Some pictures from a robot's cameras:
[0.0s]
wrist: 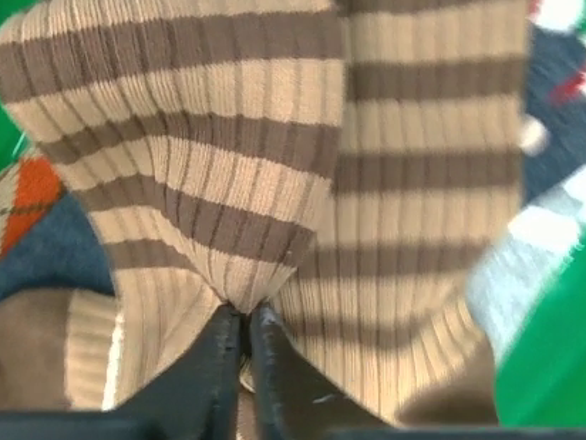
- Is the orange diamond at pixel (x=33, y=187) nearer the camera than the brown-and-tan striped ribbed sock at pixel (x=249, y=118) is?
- No.
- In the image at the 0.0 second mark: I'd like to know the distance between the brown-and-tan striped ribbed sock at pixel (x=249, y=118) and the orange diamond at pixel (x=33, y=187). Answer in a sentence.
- The real-world distance between the brown-and-tan striped ribbed sock at pixel (x=249, y=118) and the orange diamond at pixel (x=33, y=187) is approximately 90 millimeters.
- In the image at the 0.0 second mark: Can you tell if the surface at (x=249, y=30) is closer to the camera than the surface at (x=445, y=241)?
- Yes.
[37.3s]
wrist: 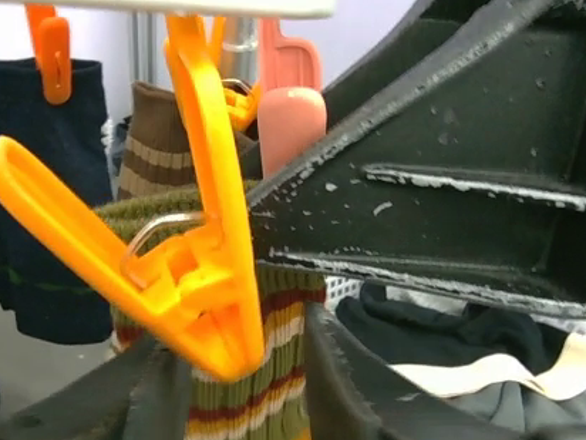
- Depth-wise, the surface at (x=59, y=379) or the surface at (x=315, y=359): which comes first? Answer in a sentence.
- Looking at the surface at (x=59, y=379) and the surface at (x=315, y=359), what sits nearer the lens is the surface at (x=315, y=359).
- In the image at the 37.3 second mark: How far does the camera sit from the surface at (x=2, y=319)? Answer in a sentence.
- The depth of the surface at (x=2, y=319) is 576 millimeters.
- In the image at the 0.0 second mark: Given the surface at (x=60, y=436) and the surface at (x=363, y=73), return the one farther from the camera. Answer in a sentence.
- Of the two, the surface at (x=60, y=436) and the surface at (x=363, y=73), the farther is the surface at (x=363, y=73).
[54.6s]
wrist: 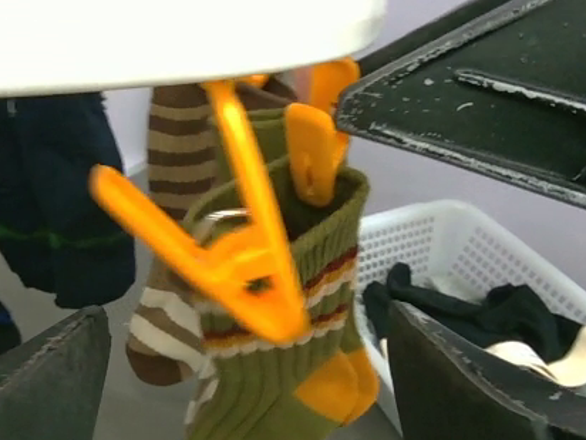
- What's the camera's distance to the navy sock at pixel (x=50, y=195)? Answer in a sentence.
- The camera depth at the navy sock at pixel (x=50, y=195) is 380 millimeters.
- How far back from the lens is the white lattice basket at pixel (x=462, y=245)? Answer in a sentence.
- The white lattice basket at pixel (x=462, y=245) has a depth from the camera of 715 millimeters.
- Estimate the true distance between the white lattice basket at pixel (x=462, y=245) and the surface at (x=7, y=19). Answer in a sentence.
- In the real scene, the white lattice basket at pixel (x=462, y=245) and the surface at (x=7, y=19) are separated by 685 millimeters, point to point.
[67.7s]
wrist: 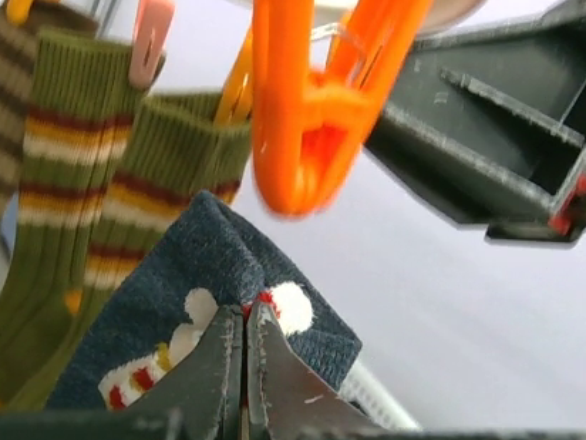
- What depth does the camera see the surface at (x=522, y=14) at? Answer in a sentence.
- From where the picture was taken, the surface at (x=522, y=14) is about 601 millimeters away.
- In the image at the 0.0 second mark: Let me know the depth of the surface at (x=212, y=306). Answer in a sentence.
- The camera sees the surface at (x=212, y=306) at a depth of 141 millimeters.
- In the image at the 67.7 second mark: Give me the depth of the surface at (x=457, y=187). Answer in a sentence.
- The camera depth at the surface at (x=457, y=187) is 170 millimeters.
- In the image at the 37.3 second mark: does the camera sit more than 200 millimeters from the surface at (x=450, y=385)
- Yes.
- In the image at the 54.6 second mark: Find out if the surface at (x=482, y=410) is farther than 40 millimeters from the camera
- Yes.
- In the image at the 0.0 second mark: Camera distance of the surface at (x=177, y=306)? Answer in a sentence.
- As far as I can tell, the surface at (x=177, y=306) is 149 millimeters from the camera.
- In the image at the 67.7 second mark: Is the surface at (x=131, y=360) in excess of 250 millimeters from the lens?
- No.
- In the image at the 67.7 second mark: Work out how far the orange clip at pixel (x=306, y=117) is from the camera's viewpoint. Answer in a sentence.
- Looking through the camera, the orange clip at pixel (x=306, y=117) is about 103 millimeters away.
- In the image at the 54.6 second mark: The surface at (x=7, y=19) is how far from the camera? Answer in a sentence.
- Measured from the camera, the surface at (x=7, y=19) is 82 millimeters away.
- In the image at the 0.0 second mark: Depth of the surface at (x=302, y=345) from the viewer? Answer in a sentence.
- Along the camera's viewing axis, the surface at (x=302, y=345) is 162 millimeters out.
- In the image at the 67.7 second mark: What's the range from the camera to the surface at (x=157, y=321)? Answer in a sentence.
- The distance from the camera to the surface at (x=157, y=321) comes out to 141 millimeters.
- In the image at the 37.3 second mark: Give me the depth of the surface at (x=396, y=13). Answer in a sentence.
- The surface at (x=396, y=13) is at a depth of 608 millimeters.
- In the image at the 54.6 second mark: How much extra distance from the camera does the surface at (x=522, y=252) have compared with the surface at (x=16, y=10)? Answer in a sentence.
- Measured from the camera, the surface at (x=522, y=252) sits behind the surface at (x=16, y=10) by 571 millimeters.
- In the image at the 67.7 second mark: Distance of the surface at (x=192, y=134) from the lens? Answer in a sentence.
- The distance from the camera to the surface at (x=192, y=134) comes out to 205 millimeters.
